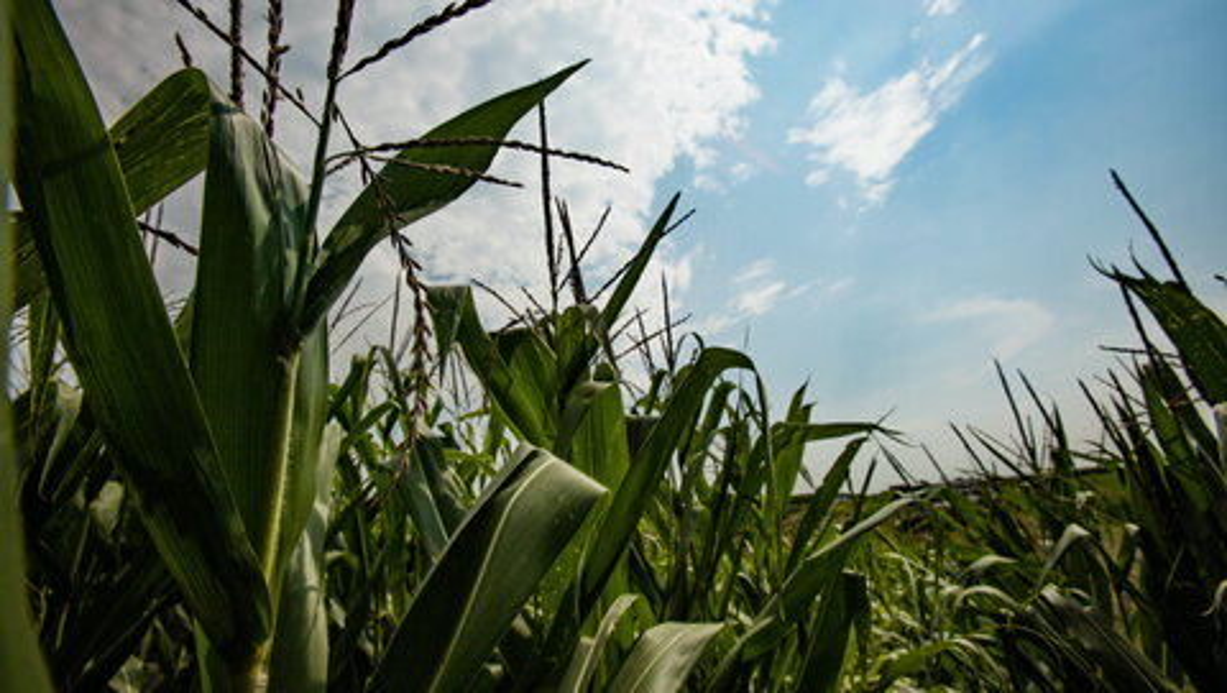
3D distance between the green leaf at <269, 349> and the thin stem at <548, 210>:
17.7 inches
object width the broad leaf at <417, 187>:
2.3 inches
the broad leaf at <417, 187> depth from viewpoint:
27.3 inches
